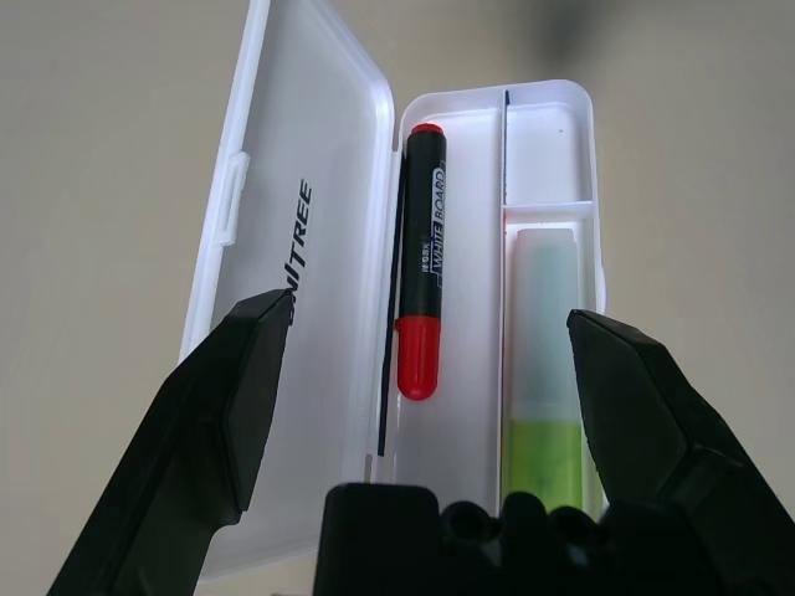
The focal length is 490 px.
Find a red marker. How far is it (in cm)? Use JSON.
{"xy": [422, 279], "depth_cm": 20.4}
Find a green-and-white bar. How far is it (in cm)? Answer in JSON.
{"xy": [545, 360], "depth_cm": 18.8}
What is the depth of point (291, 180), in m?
0.174
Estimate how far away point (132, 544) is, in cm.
6.1
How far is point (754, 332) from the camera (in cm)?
17.8
